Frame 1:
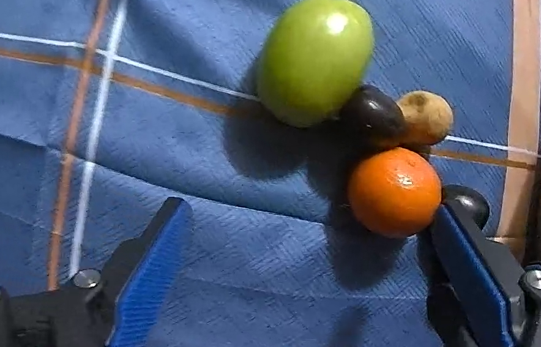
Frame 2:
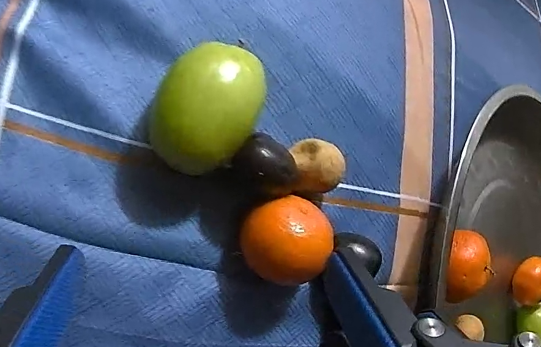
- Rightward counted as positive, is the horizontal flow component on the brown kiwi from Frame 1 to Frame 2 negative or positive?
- Negative.
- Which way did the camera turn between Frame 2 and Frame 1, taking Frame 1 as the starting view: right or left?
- Right.
